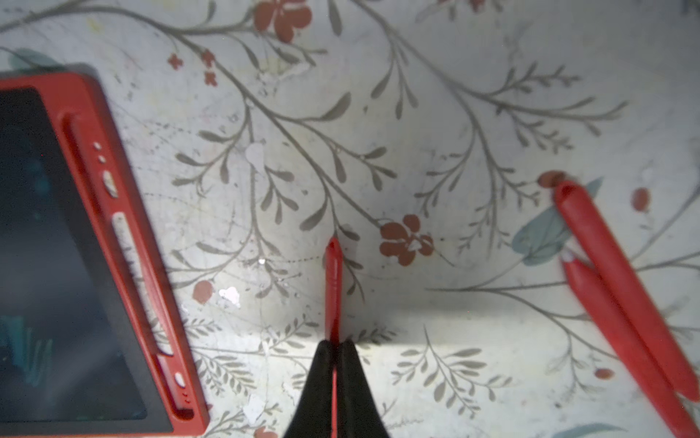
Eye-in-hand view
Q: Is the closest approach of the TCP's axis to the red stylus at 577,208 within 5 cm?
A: No.
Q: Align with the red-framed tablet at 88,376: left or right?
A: Left.
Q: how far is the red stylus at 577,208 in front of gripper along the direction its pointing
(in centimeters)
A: Approximately 0.8 cm.
